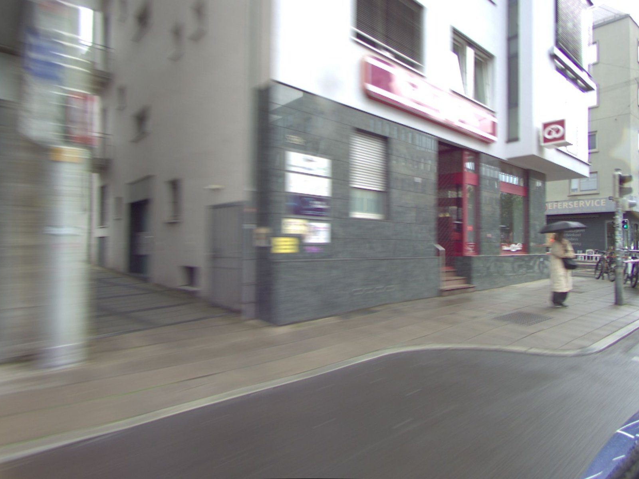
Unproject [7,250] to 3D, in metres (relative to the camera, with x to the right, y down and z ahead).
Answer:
(-3.47, 0.11, 4.33)

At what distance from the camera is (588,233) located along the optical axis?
99.3ft

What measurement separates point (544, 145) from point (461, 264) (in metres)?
4.77

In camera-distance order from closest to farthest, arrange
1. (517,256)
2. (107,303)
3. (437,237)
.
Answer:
(107,303), (437,237), (517,256)

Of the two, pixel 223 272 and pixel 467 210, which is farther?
pixel 467 210

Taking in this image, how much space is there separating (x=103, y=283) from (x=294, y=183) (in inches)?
290

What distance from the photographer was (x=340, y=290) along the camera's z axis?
7.42m

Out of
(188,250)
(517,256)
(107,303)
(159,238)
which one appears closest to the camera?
(107,303)

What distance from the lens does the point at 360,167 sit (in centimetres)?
828

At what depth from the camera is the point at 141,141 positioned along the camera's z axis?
11.9 metres

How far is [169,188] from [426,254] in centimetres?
673

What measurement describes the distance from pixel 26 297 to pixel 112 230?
10.8 meters

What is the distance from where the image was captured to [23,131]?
1763 inches

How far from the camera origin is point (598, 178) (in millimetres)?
29468

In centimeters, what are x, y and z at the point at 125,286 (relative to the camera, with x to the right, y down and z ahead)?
(-517, 120, 1043)

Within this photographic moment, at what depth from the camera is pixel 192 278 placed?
9.43 m

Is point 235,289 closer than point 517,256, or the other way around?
point 235,289

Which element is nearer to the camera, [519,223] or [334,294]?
[334,294]

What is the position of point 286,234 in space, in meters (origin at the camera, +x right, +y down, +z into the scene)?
(-0.57, -0.08, 6.78)

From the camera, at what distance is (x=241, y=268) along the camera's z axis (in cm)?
733

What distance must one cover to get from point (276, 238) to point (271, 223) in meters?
0.24

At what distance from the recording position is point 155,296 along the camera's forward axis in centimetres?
905

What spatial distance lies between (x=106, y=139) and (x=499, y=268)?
1433 cm
